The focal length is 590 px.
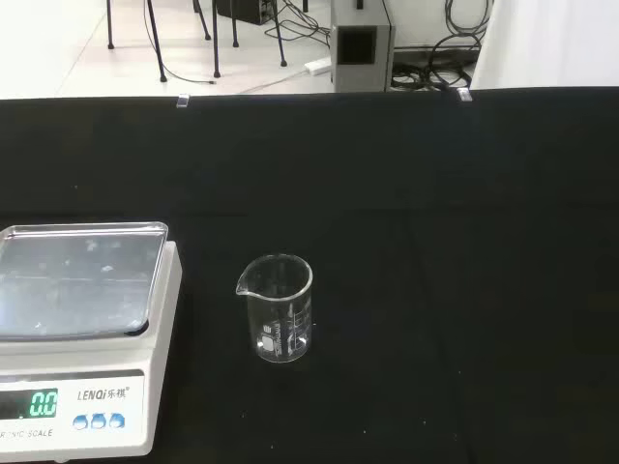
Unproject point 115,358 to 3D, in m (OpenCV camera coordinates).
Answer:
(-0.181, 0.116, 0.548)

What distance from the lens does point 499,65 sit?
64.88 inches

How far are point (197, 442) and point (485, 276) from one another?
1.232 feet

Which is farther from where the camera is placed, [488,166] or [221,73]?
[221,73]

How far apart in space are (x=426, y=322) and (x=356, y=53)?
68.14 inches

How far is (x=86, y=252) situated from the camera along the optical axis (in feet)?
2.083

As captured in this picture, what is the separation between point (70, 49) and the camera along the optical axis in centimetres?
277.9

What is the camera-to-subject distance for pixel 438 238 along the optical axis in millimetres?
758

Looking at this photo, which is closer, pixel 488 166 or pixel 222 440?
pixel 222 440

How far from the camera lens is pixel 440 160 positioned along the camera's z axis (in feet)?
2.930

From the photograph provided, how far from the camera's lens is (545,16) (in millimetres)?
1413

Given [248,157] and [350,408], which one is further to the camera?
[248,157]

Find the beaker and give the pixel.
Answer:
(278, 307)

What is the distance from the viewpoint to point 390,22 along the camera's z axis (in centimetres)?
214.9

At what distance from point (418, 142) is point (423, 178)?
0.098 meters

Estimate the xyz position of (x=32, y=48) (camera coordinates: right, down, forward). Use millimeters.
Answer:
(-1309, -865, 2792)

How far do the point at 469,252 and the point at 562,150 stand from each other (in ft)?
0.974

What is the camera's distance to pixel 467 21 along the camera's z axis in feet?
8.021
